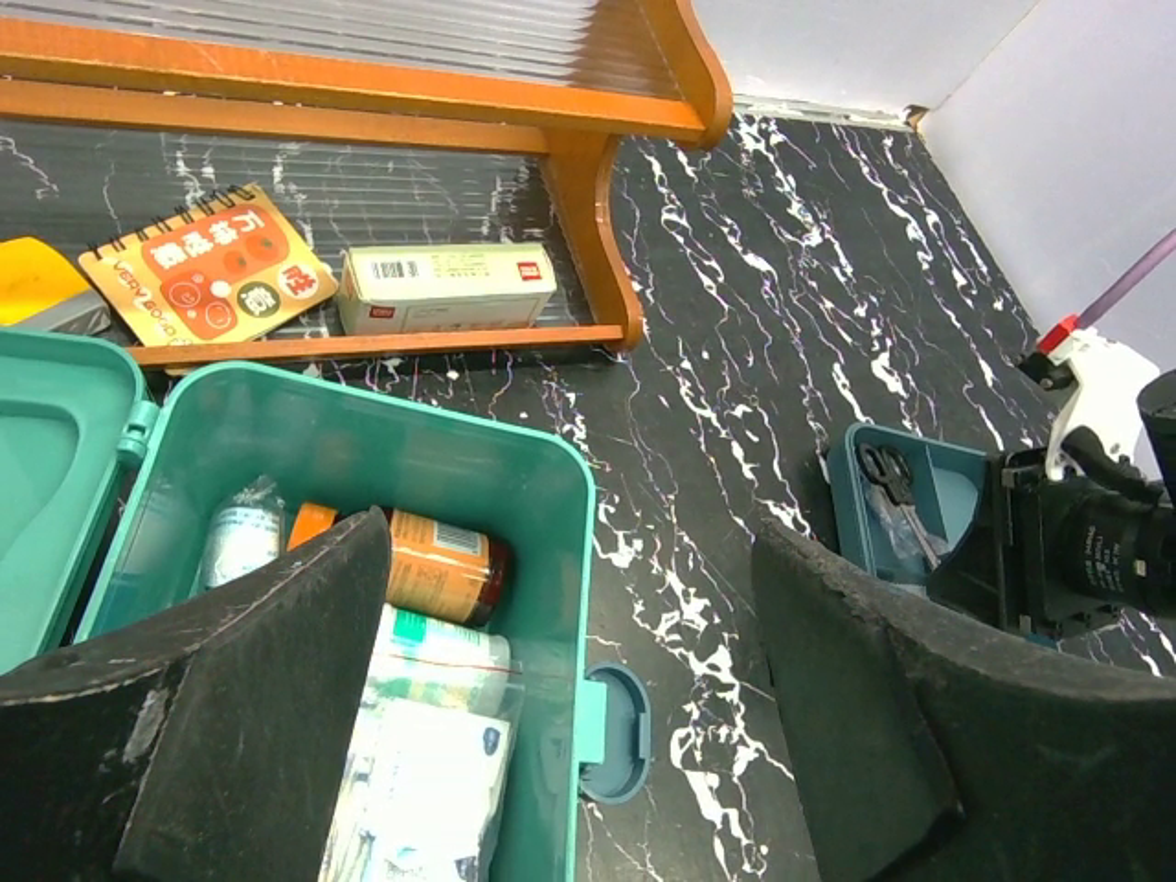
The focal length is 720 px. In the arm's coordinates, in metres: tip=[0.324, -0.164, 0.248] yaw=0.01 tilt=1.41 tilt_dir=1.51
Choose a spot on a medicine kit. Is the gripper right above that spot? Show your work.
Medicine kit: pixel (83, 432)
Where the gripper would land: (413, 686)
Offset right in the picture ≈ -0.127 m
Offset up in the picture ≈ 0.065 m
Picture right, in the arm's axes = (cos(yaw), sin(yaw)) = (cos(0.01), sin(0.01)) = (1.000, 0.010)
Picture up, in the arm's axes = (-sin(yaw), cos(yaw)) = (-0.010, 1.000)
Move = offset right × picture right + offset up × picture up = -0.127 × (1.000, 0.010) + 0.065 × (-0.010, 1.000) = (-0.128, 0.064) m
Goal = tip + move = (0.324, -0.164) + (-0.128, 0.064) = (0.196, -0.100) m
Length of the move = √((-0.128)² + 0.064²) = 0.143 m
Lined up (within 0.02 m)? 0.143 ≥ 0.02, so no
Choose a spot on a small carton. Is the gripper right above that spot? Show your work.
Small carton: pixel (397, 289)
Where the gripper would land: (413, 686)
Offset right in the picture ≈ -0.030 m
Offset up in the picture ≈ 0.199 m
Picture right, in the arm's axes = (cos(yaw), sin(yaw)) = (cos(0.01), sin(0.01)) = (1.000, 0.010)
Picture up, in the arm's axes = (-sin(yaw), cos(yaw)) = (-0.010, 1.000)
Move = offset right × picture right + offset up × picture up = -0.030 × (1.000, 0.010) + 0.199 × (-0.010, 1.000) = (-0.032, 0.199) m
Goal = tip + move = (0.324, -0.164) + (-0.032, 0.199) = (0.292, 0.035) m
Length of the move = √((-0.032)² + 0.199²) = 0.202 m
Lined up (within 0.02 m)? 0.202 ≥ 0.02, so no
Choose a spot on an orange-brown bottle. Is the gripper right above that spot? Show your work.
Orange-brown bottle: pixel (447, 574)
Where the gripper would land: (413, 686)
Offset right in the picture ≈ 0.013 m
Offset up in the picture ≈ 0.053 m
Picture right, in the arm's axes = (cos(yaw), sin(yaw)) = (cos(0.01), sin(0.01)) = (1.000, 0.010)
Picture up, in the arm's axes = (-sin(yaw), cos(yaw)) = (-0.010, 1.000)
Move = offset right × picture right + offset up × picture up = 0.013 × (1.000, 0.010) + 0.053 × (-0.010, 1.000) = (0.012, 0.053) m
Goal = tip + move = (0.324, -0.164) + (0.012, 0.053) = (0.336, -0.111) m
Length of the move = √(0.012² + 0.053²) = 0.054 m
Lined up (within 0.02 m)? 0.054 ≥ 0.02, so no
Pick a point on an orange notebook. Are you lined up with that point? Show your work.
Orange notebook: pixel (223, 271)
Where the gripper would land: (413, 686)
Offset right in the picture ≈ -0.120 m
Offset up in the picture ≈ 0.216 m
Picture right, in the arm's axes = (cos(yaw), sin(yaw)) = (cos(0.01), sin(0.01)) = (1.000, 0.010)
Picture up, in the arm's axes = (-sin(yaw), cos(yaw)) = (-0.010, 1.000)
Move = offset right × picture right + offset up × picture up = -0.120 × (1.000, 0.010) + 0.216 × (-0.010, 1.000) = (-0.122, 0.215) m
Goal = tip + move = (0.324, -0.164) + (-0.122, 0.215) = (0.202, 0.051) m
Length of the move = √((-0.122)² + 0.215²) = 0.247 m
Lined up (within 0.02 m)? 0.247 ≥ 0.02, so no
